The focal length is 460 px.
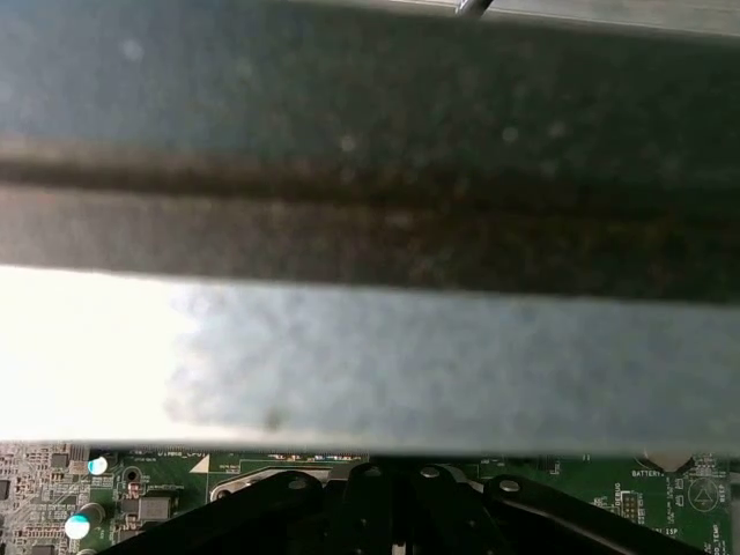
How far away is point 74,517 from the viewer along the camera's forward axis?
0.148 metres

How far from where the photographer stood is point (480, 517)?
0.281 feet

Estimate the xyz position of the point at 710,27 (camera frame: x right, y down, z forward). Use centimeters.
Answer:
(16.9, -12.8, 22.4)

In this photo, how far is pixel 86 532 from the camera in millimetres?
149

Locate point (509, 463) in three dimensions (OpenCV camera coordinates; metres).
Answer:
(0.052, 0.065, 0.167)

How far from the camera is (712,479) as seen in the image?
0.579ft

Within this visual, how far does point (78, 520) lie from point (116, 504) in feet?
0.039

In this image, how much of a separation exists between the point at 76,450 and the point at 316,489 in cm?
10.7

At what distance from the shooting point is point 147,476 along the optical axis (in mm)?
160

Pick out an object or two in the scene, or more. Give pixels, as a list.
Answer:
- case wall (370, 346)

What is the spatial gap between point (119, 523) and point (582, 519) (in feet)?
0.493

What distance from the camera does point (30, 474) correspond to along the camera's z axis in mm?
157

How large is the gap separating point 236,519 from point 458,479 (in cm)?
5.1

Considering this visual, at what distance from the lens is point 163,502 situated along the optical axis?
153mm

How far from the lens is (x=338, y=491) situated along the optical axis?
0.106 metres
